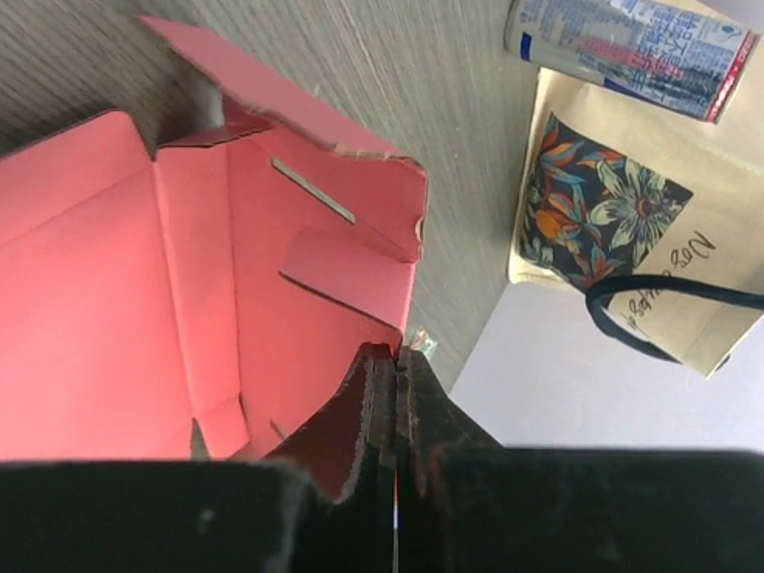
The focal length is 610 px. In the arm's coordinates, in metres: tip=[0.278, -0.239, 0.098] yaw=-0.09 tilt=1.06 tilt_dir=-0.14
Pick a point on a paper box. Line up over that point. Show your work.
Paper box: at (110, 296)
Going straight down, the gripper lands at: (140, 242)
Error right in the picture ~ -0.015 m
Error up in the picture ~ -0.009 m
Picture right, in the arm's axes = (cos(yaw), sin(yaw)) = (cos(-0.09), sin(-0.09)) = (0.996, -0.090)
Picture up, in the arm's axes = (-sin(yaw), cos(yaw)) = (0.090, 0.996)
Move = error right * picture right + error up * picture up = -0.015 * (0.996, -0.090) + (-0.009) * (0.090, 0.996) = (-0.016, -0.008) m
Target = tip + move = (0.278, -0.239) + (-0.016, -0.008) = (0.262, -0.247) m
Length of the move = sqrt((-0.016)**2 + (-0.008)**2) = 0.018 m
Already lined up (within 0.02 m)? 0.018 < 0.02, so yes
